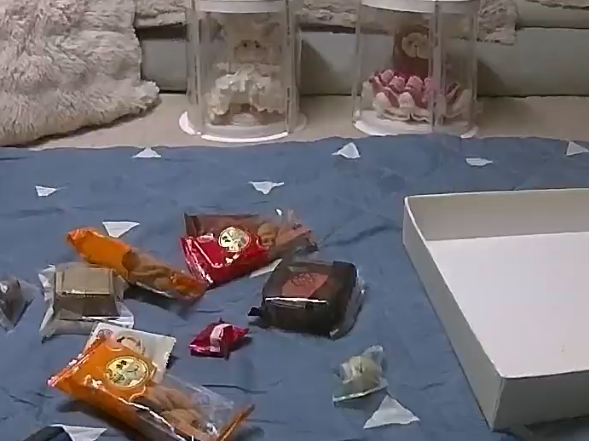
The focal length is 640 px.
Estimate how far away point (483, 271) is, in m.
0.584
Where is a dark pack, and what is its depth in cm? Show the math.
Location: (309, 296)
Edges: (262, 287), (357, 302)
Apparent size = sqrt((357 - 262)^2 + (302 - 287)^2) = 96 px
Actual size: about 8.0 cm
Distance = focal length * actual size / apparent size = 640 * 8.0 / 96 = 53.3 cm
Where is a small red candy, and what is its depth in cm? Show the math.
Location: (217, 339)
Edges: (192, 338), (247, 341)
Apparent size = sqrt((247 - 192)^2 + (341 - 338)^2) = 55 px
Actual size: about 4.6 cm
Distance = focal length * actual size / apparent size = 640 * 4.6 / 55 = 53.5 cm
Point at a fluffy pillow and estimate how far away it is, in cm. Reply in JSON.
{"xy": [28, 26], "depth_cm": 77.8}
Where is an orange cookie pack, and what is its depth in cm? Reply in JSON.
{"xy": [152, 401], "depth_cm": 40.2}
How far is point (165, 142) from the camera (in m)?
0.892
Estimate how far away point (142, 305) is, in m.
0.545
